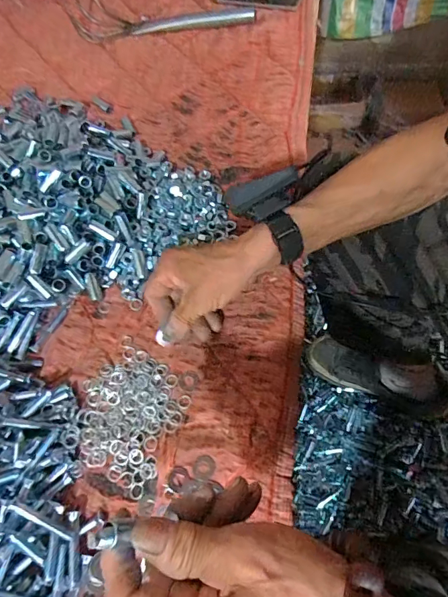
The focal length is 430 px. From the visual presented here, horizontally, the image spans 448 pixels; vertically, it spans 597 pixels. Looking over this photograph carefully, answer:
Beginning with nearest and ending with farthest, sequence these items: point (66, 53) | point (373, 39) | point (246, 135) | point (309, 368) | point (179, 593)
1. point (179, 593)
2. point (246, 135)
3. point (66, 53)
4. point (309, 368)
5. point (373, 39)

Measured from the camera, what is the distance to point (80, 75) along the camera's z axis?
66.0 cm

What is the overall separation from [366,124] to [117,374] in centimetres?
103.9

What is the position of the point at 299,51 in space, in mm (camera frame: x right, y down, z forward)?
(121, -395, 669)

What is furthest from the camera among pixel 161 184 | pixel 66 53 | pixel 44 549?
pixel 66 53

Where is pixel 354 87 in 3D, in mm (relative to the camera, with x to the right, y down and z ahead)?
(382, -618, 1226)

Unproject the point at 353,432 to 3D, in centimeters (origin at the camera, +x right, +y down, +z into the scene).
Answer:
(23.9, 24.6, 78.5)

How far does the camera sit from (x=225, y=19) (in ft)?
2.287

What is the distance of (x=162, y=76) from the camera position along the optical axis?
0.663m

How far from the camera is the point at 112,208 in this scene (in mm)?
502

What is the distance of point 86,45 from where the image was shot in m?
0.688

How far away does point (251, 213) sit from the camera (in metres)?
0.401

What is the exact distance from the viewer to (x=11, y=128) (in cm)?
54.8

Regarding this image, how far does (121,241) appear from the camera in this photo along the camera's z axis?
1.638 ft

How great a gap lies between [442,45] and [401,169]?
0.935m

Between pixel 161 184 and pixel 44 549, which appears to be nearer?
pixel 44 549

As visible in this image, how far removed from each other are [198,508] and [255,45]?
2.212ft

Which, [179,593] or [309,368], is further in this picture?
[309,368]

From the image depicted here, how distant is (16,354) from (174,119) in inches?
15.25

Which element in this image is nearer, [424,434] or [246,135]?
[246,135]

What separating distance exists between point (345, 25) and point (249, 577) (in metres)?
1.181

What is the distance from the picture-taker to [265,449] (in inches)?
16.20

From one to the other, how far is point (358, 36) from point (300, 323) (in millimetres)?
931
